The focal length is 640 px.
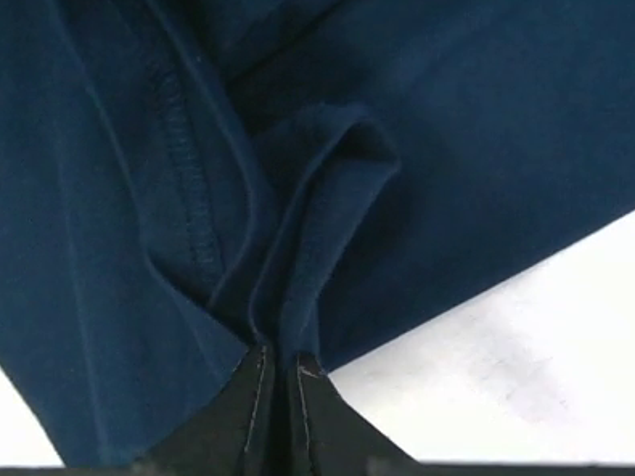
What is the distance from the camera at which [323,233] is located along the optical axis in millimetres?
148

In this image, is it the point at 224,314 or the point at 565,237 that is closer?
the point at 224,314

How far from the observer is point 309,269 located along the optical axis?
147 mm

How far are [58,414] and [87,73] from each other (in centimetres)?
12.7

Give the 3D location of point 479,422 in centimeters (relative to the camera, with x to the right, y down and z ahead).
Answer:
(6.2, 7.0, 23.8)

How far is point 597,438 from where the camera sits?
9.20 inches

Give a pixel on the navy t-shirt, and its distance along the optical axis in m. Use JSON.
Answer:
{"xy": [312, 79], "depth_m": 0.212}

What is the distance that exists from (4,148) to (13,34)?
38 millimetres

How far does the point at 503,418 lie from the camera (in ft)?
0.776

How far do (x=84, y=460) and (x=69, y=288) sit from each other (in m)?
0.068

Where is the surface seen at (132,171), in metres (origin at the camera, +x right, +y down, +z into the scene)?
(-0.056, -0.020, 0.192)

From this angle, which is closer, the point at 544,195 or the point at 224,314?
the point at 224,314

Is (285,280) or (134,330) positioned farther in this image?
(134,330)

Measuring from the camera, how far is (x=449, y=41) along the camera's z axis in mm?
207

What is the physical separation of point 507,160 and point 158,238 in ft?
0.384

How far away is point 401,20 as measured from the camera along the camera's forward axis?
8.12 inches

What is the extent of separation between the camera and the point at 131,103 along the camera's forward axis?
19.0 centimetres

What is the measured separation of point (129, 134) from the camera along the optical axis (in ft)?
0.626
